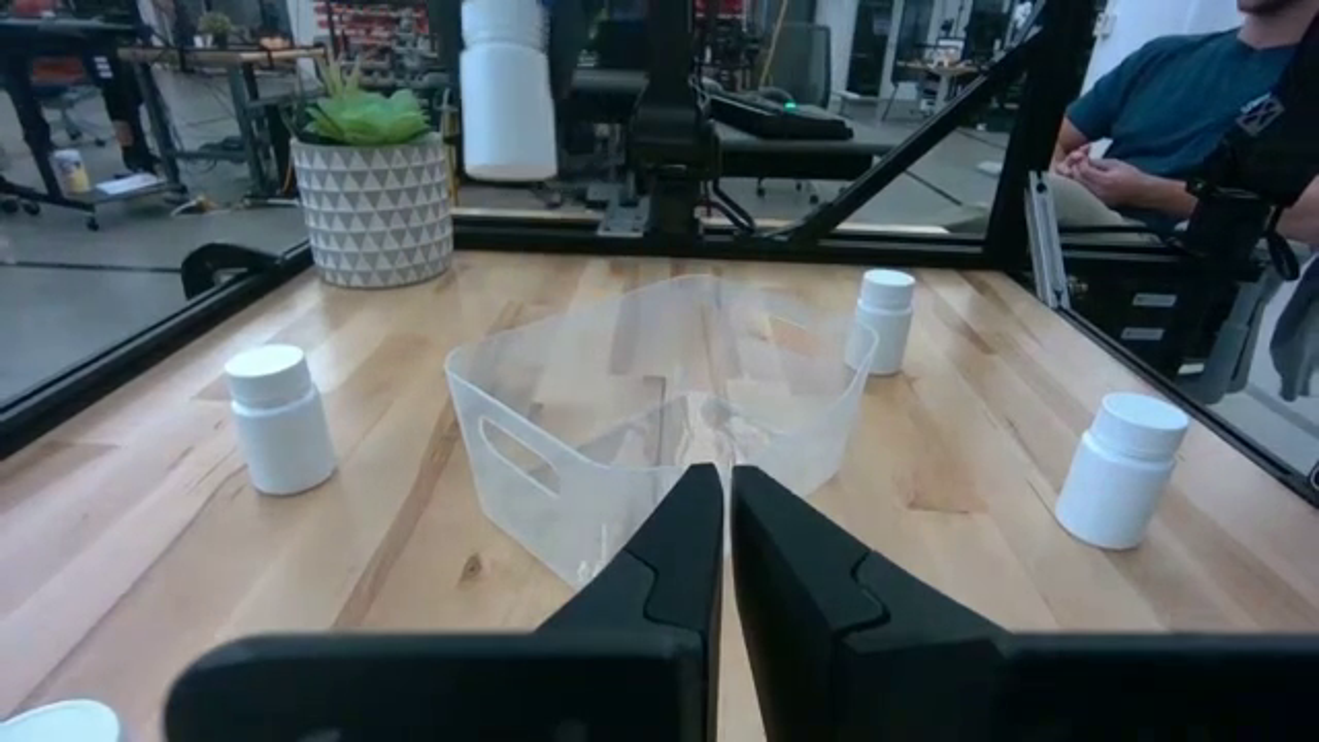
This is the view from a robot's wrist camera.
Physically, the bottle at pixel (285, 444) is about 77 millimeters in length.
